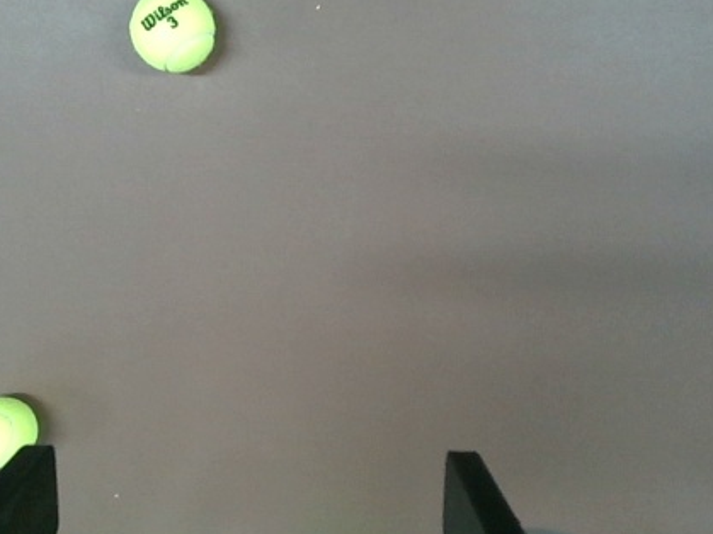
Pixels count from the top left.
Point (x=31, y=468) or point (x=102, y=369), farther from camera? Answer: point (x=102, y=369)
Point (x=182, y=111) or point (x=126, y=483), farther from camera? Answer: point (x=126, y=483)
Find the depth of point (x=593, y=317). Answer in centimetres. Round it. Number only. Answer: 66
